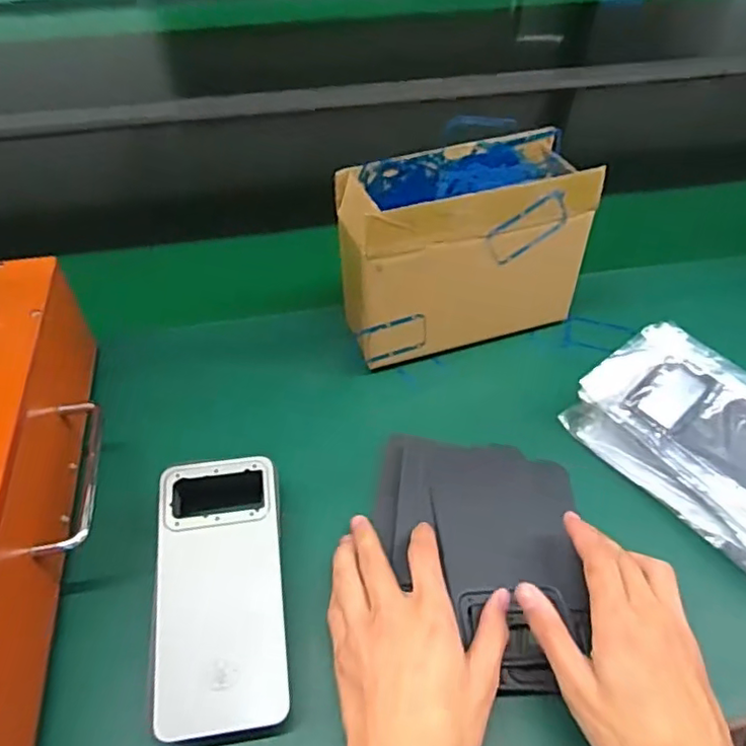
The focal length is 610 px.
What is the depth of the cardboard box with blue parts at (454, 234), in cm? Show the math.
Edges: (340, 258), (600, 202)
Actual size ≈ 22.1 cm
Apparent size = √((600 − 340)² + (258 − 202)²) = 266 px
Distance = focal length × actual size / apparent size = 610 × 22.1 / 266 = 50.7 cm
